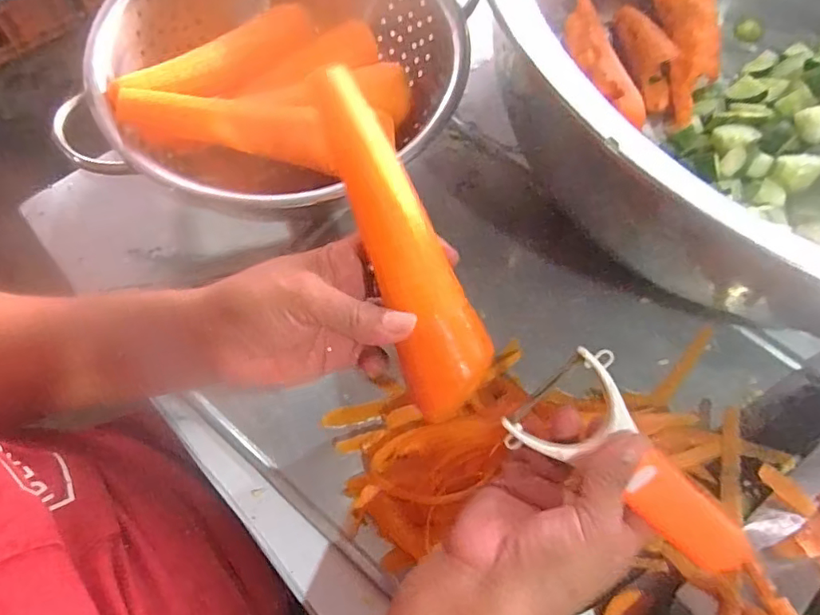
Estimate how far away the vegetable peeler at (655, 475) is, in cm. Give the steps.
Edges: (504, 421), (755, 561)
Physical span ≈ 15.2 cm
Span in the image = sqrt((755 - 504)^2 + (561 - 421)^2) = 287 px
Focal length ≈ 540 px
Distance from the camera = focal length * physical span / span in the image = 540 * 15.2 / 287 = 28.6 cm
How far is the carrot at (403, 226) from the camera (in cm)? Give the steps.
Edges: (331, 68), (464, 404)
Physical span ≈ 18.3 cm
Span in the image = sqrt((464 - 331)^2 + (404 - 68)^2) = 361 px
Distance from the camera = focal length * physical span / span in the image = 540 * 18.3 / 361 = 27.4 cm
